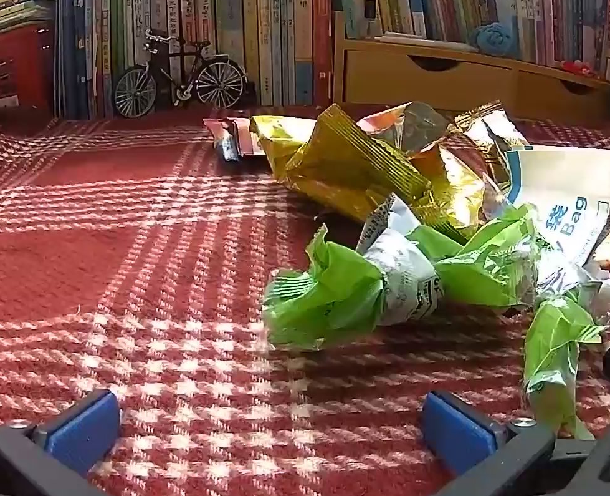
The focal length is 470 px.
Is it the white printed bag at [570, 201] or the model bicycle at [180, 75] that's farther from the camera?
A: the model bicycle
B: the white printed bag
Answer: A
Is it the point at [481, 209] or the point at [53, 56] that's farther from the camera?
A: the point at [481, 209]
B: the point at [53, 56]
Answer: B
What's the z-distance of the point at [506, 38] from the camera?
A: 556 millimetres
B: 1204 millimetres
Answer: A
